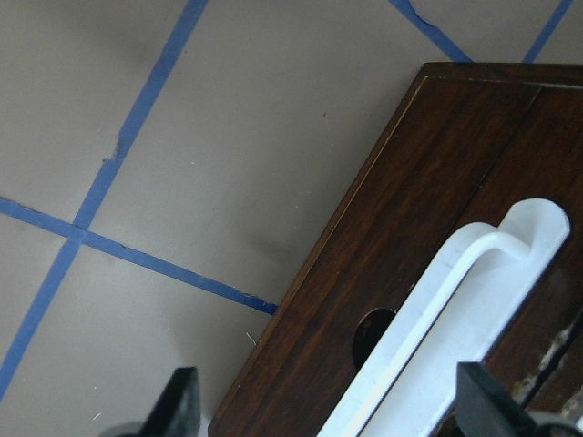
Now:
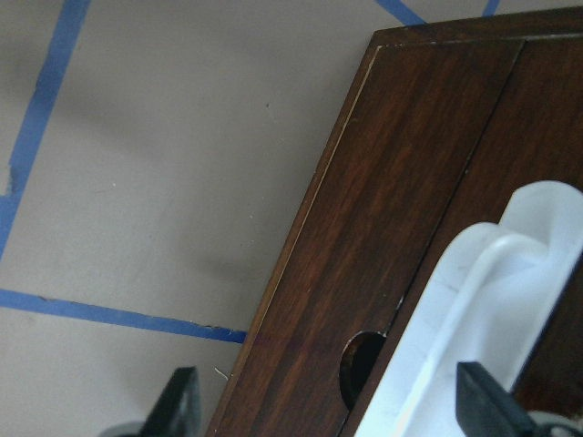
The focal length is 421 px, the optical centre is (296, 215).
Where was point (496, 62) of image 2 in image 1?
[517, 101]
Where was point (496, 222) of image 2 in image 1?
[496, 226]
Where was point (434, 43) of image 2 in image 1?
[471, 79]
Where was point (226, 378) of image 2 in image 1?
[254, 343]
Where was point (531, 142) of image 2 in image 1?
[533, 168]
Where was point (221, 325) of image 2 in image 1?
[258, 295]
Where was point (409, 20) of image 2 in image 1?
[456, 57]
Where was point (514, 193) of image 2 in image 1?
[513, 205]
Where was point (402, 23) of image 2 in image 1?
[449, 58]
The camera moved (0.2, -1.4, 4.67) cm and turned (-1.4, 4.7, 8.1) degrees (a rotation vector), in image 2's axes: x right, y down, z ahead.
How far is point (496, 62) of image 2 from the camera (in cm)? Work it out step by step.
Same point in image 1: (517, 101)
Lens distortion: small
Corrected for the turn = (517, 101) rotated by (1.4, -4.7, -8.1) degrees = (458, 67)
Parallax in x = 458 - 496 = -38 px
Pixels from centre = 458 - 296 = 162 px
Depth = (focal length * move right - pixels from centre * move ahead) / parallax = (421 * 0.2 - 162 * 4.67) / (-38) = (84.2 - 756.54) / (-38) = -672.34 / (-38) = 17.7 cm
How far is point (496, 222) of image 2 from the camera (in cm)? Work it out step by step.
Same point in image 1: (496, 226)
Lens distortion: small
Corrected for the turn = (496, 226) rotated by (1.4, -4.7, -8.1) degrees = (454, 191)
Parallax in x = 454 - 496 = -42 px
Pixels from centre = 454 - 296 = 158 px
Depth = (focal length * move right - pixels from centre * move ahead) / parallax = (421 * 0.2 - 158 * 4.67) / (-42) = (84.2 - 737.86) / (-42) = -653.66 / (-42) = 15.6 cm
